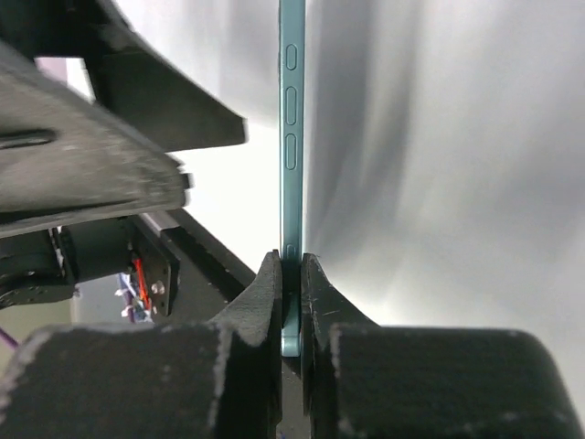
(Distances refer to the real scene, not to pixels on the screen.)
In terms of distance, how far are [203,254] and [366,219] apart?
0.18 metres

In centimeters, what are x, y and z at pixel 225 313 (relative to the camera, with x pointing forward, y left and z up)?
(8.7, 1.7, -2.2)

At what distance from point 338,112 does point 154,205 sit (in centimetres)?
10.7

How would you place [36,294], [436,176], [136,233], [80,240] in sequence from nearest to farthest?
[436,176], [36,294], [80,240], [136,233]

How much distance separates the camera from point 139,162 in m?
0.10

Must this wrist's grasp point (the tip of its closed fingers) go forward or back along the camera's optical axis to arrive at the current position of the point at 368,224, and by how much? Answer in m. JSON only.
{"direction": "forward", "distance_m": 0.024}

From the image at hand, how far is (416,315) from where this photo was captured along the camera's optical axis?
16.2cm

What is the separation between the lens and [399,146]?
155 mm

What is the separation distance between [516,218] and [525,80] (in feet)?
0.15

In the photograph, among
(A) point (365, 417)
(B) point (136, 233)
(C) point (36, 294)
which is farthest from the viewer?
(B) point (136, 233)

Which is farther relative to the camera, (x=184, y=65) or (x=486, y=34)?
(x=184, y=65)

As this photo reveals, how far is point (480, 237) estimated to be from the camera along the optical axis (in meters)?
0.14

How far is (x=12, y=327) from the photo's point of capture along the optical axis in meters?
0.70

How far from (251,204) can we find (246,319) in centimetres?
16.1

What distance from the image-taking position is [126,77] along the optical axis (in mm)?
179

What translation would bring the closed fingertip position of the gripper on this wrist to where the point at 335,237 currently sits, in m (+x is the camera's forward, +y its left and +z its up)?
(0.040, -0.022, 0.009)

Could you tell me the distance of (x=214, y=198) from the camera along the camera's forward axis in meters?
0.27

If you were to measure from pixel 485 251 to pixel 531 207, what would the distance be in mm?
23

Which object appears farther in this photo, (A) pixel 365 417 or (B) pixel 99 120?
(B) pixel 99 120

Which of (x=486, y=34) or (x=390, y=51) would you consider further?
(x=390, y=51)

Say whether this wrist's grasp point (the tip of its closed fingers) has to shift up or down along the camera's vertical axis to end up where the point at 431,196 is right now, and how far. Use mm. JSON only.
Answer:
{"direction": "up", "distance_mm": 27}

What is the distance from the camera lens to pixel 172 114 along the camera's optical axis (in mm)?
185

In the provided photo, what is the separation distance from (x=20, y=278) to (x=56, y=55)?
0.717 ft

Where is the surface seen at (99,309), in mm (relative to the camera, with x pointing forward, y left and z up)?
(587, 327, -145)

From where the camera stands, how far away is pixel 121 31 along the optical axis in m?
0.17

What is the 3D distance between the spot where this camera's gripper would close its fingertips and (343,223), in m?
0.05

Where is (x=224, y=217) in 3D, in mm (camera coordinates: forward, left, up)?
(266, 54, 3)
